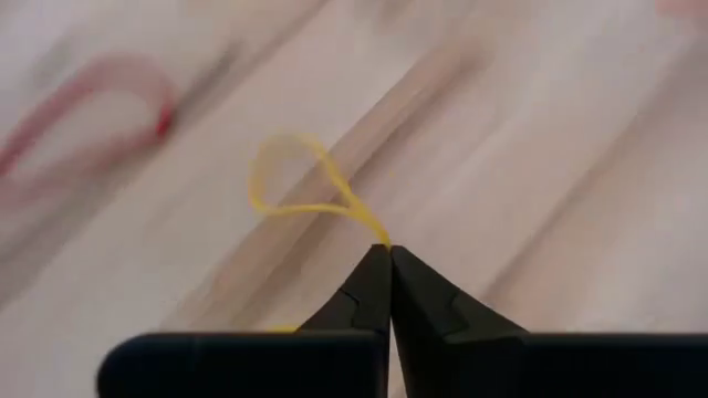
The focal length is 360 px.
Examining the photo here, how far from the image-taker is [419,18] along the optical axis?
0.497 feet

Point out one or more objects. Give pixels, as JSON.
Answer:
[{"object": "yellow rubber band", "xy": [295, 189]}]

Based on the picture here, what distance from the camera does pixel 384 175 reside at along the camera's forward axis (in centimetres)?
14.9

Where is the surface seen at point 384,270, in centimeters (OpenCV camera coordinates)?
(0.7, 1.6, 8.7)

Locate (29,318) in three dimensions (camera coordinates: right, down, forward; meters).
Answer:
(-0.116, 0.041, 0.125)

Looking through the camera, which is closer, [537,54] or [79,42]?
[79,42]

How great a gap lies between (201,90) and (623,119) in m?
0.191

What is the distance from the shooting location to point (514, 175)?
0.161m

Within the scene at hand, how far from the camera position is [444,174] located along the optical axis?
0.154m

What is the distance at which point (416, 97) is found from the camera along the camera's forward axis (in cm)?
15.1

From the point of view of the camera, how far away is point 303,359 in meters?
0.035

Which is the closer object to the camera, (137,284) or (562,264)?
(137,284)

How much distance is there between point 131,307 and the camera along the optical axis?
13.2 centimetres

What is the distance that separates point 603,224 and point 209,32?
0.634 ft

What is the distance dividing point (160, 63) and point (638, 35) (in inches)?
8.51

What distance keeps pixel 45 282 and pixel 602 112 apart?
0.243 metres

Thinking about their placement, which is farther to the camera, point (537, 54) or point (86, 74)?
point (537, 54)

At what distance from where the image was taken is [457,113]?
15.5 centimetres
